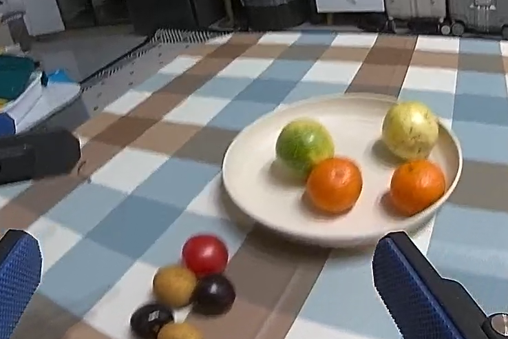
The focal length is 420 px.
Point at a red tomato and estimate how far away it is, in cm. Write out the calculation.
Position in the image: (204, 251)
Endpoints: (182, 259), (227, 249)
Size in pixels = √((227 - 182)² + (259 - 249)²) = 46 px
Real size ≈ 3.0 cm
Depth = focal length · real size / size in pixels = 420 · 3.0 / 46 = 27.4 cm
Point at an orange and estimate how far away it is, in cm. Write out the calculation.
Position in the image: (334, 183)
Endpoints: (322, 210), (346, 158)
Size in pixels = √((346 - 322)² + (210 - 158)²) = 57 px
Real size ≈ 4.1 cm
Depth = focal length · real size / size in pixels = 420 · 4.1 / 57 = 30.2 cm
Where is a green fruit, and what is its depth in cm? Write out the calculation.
Position in the image: (303, 142)
Endpoints: (281, 161), (325, 128)
Size in pixels = √((325 - 281)² + (161 - 128)²) = 55 px
Real size ≈ 4.4 cm
Depth = focal length · real size / size in pixels = 420 · 4.4 / 55 = 33.6 cm
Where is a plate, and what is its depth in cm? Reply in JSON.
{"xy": [261, 186], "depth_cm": 35.2}
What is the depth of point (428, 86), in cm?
44.5
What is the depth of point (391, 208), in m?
0.291
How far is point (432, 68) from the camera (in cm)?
48.0
